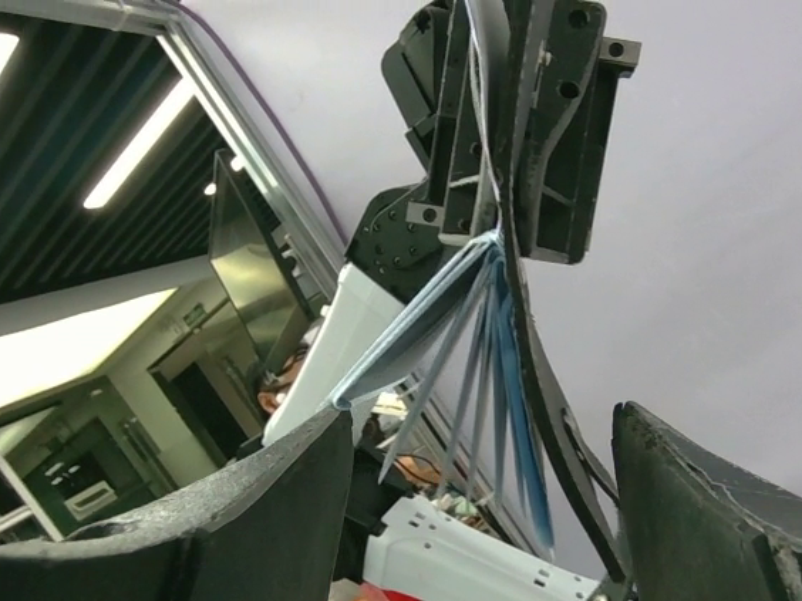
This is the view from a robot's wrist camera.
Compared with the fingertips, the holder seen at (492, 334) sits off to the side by 0.3 cm right.
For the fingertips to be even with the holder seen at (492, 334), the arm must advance 0.7 cm.
